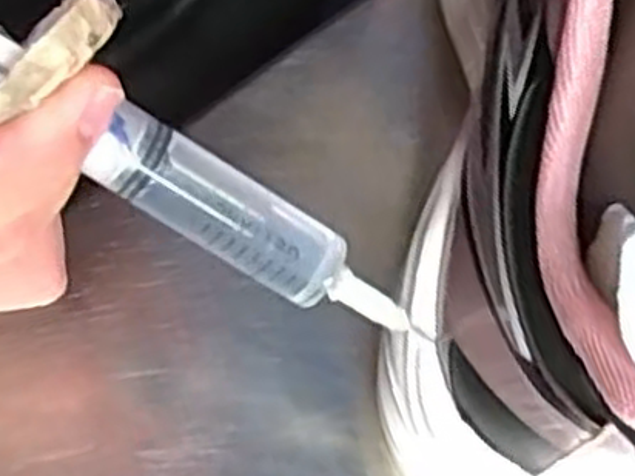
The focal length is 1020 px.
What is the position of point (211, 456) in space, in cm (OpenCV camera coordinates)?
(-2.6, 5.2, 24.8)

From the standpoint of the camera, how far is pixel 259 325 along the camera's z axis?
0.26 metres

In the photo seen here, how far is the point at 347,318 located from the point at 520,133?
79 mm

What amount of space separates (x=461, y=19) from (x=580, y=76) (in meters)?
0.10

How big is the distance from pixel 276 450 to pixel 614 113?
111 mm

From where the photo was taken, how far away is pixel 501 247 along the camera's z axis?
19.8 cm

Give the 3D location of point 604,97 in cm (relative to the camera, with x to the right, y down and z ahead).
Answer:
(5.0, -2.6, 19.6)

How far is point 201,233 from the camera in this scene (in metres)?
0.20

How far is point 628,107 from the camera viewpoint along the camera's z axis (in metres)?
0.20

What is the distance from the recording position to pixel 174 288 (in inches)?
10.31

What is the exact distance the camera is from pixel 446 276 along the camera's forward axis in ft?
0.74

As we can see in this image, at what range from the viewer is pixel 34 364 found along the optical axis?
0.843 feet

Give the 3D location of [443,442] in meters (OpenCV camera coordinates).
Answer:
(0.024, 0.042, 0.224)

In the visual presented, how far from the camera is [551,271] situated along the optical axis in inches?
7.20

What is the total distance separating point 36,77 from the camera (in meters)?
0.17
